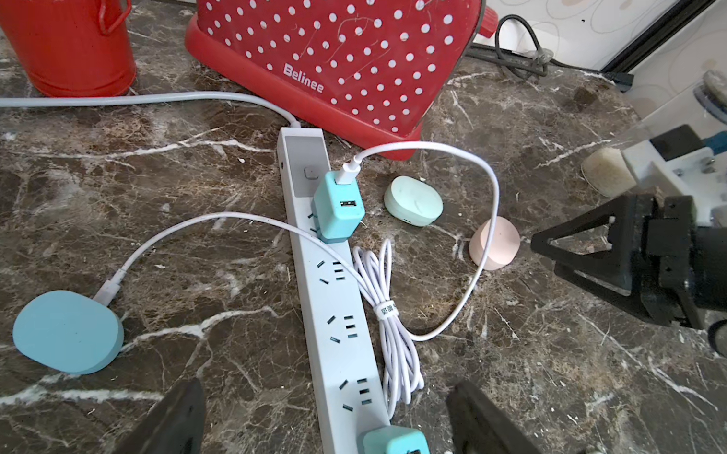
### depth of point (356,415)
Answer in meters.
0.224 meters

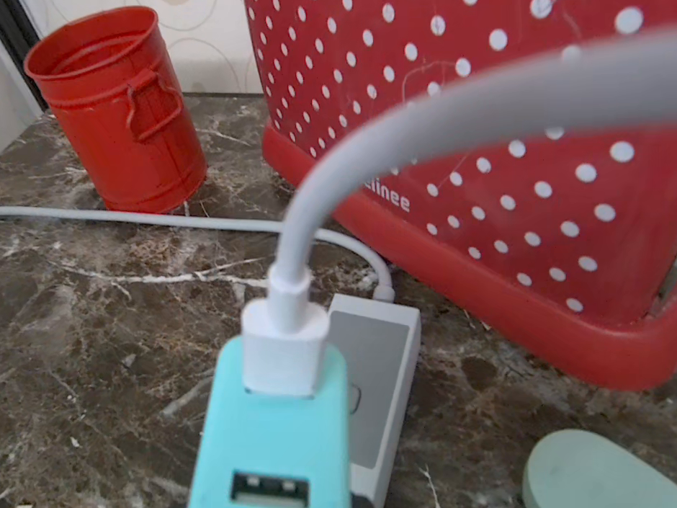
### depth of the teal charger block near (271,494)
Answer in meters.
0.077 meters

